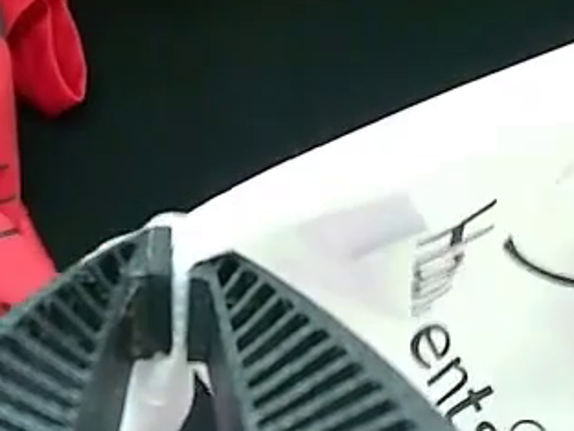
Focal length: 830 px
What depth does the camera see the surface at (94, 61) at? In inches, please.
11.2 in
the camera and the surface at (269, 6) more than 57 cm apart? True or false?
False
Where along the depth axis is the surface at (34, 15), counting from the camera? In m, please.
0.267 m
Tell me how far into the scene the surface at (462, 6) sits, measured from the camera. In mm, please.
266 mm
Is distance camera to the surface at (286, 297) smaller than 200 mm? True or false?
True
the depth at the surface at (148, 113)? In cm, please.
28.0 cm
